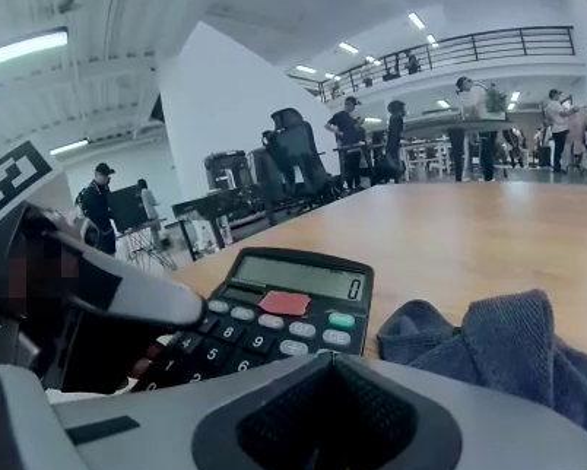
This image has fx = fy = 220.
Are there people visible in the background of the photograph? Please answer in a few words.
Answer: Yes, there are.
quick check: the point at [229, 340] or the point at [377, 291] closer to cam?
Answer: Should be the point at [229, 340].
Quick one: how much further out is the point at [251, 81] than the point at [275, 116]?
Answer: by 165.1cm
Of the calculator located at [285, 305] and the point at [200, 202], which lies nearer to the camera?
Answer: The calculator located at [285, 305] is nearer the lens.
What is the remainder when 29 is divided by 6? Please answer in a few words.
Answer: The remainder is five.
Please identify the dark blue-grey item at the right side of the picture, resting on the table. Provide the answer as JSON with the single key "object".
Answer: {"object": "crumpled cloth"}
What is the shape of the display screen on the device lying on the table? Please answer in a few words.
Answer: Rectangular
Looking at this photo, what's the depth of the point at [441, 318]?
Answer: The camera is 12.1cm from the point at [441, 318].
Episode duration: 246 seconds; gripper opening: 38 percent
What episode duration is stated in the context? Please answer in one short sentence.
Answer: The stated episode duration is 246 seconds.
